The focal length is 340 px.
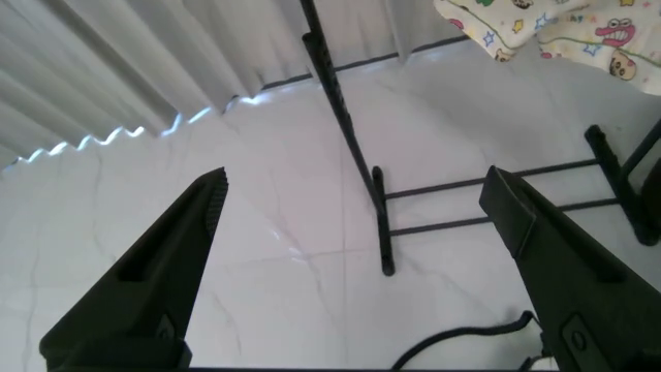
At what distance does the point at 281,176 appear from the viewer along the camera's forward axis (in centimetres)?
131.4

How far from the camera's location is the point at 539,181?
1047 mm

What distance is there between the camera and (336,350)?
0.954 meters

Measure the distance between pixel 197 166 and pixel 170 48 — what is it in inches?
18.84

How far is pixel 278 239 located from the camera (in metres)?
1.182

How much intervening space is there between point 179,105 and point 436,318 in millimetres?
1327

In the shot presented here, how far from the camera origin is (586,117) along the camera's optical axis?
1106mm

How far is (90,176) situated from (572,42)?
187.0 centimetres

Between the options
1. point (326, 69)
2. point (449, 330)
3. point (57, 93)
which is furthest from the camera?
point (57, 93)

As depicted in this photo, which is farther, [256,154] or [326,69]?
[256,154]

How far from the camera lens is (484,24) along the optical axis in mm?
619

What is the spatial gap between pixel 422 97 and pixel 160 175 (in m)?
1.165

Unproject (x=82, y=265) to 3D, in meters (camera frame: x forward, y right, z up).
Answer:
(1.326, -0.986, -0.304)

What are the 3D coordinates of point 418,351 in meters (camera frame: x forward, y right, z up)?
(0.899, 0.246, -0.440)

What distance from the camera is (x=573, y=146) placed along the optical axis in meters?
1.071

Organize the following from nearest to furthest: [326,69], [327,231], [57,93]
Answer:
1. [326,69]
2. [327,231]
3. [57,93]

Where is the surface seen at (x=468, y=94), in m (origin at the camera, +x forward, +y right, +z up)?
(1.277, 0.540, 0.364)

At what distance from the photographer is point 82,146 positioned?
1.693m

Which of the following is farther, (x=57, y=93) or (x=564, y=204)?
(x=57, y=93)

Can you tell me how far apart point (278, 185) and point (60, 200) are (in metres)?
1.102

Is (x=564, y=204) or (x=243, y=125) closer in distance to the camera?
(x=564, y=204)

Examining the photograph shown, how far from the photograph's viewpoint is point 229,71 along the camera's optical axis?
138.8cm

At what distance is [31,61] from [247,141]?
0.830 meters
